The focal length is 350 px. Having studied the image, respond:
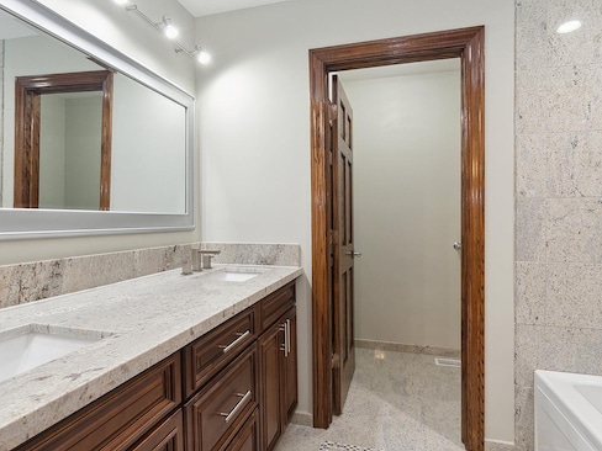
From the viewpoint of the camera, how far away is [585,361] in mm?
1678

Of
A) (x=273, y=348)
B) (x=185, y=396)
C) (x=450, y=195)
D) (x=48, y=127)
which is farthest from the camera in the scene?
(x=450, y=195)

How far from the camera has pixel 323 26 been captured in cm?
197

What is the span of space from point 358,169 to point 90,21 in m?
2.26

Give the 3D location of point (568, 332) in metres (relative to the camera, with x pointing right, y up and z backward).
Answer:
(1.27, -0.51, -1.70)

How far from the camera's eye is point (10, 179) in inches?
44.3

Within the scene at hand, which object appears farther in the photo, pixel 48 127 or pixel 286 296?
pixel 286 296

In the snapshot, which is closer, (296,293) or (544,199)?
(544,199)

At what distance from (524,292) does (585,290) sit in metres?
0.25

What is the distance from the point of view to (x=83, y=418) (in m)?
0.65

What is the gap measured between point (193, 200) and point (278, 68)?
93 centimetres

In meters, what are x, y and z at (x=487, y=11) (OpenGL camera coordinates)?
(0.93, 1.07, -1.75)

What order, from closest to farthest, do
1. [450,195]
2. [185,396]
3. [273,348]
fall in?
[185,396]
[273,348]
[450,195]

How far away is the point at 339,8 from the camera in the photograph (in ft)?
6.37

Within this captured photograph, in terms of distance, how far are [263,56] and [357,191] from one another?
4.98ft

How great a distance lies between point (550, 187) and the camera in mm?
1697

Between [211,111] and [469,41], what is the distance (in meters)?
1.48

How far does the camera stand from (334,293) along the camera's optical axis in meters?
2.12

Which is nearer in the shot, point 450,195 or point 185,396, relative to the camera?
point 185,396

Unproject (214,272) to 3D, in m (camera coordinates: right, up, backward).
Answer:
(-0.48, -0.26, -1.93)

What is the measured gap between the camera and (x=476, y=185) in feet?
5.81

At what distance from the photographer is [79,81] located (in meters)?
1.38

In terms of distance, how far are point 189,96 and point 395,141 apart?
70.3 inches
